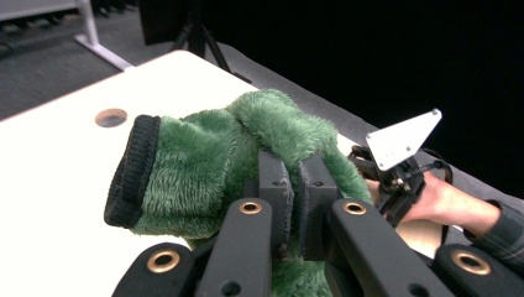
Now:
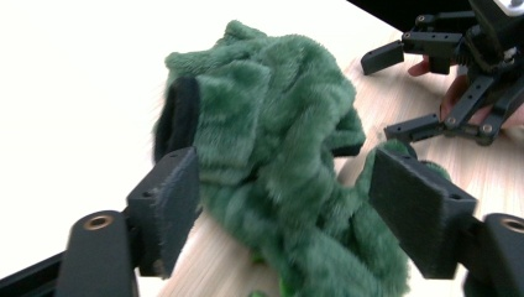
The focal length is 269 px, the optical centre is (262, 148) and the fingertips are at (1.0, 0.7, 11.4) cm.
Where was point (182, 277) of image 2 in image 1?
out of view
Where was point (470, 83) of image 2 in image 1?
[380, 194]
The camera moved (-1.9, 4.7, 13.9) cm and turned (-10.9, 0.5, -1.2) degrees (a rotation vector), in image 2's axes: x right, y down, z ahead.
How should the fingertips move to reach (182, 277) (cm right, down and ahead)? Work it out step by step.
Same point in image 1: out of view, so can't triangulate
Depth ≈ 14.8 cm
Right of the camera = (x − centre x) × depth ÷ focal length = (182 − 262) × 14.8 ÷ 269 = -4.4 cm
Down from the camera = (y − centre y) × depth ÷ focal length = (277 − 148) × 14.8 ÷ 269 = 7.1 cm
Offset = (right, down, depth) − fingertips = (-4.4, 7.1, 14.8) − (1.0, 0.7, 11.4) = (-5.4, 6.4, 3.4) cm
Would closing now pinch that exact spot? no
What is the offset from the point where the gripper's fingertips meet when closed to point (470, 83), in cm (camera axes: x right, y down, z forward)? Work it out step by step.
Same point in image 1: (380, 194)
Lens distortion: small
With the camera's turn undone = (380, 194) rotated by (10.9, -0.5, 1.2) degrees = (375, 145)
Shift in x = 375 − 470 = -95 px
Pixels from centre = 375 − 262 = 113 px
Depth = (focal length × move right − pixels from centre × move ahead) ÷ shift = (269 × (-1.9) − 113 × 13.9) ÷ (-95) = (-511.1 − 1570.7) ÷ (-95) = -2081.8 ÷ (-95) = 21.9 cm
Right of the camera ≈ 17.1 cm
Down from the camera ≈ -5.4 cm
Offset = (right, down, depth) − fingertips = (17.1, -5.4, 21.9) − (1.0, 0.7, 11.4) = (16.1, -6.1, 10.5) cm
Would closing now pinch that exact spot? no
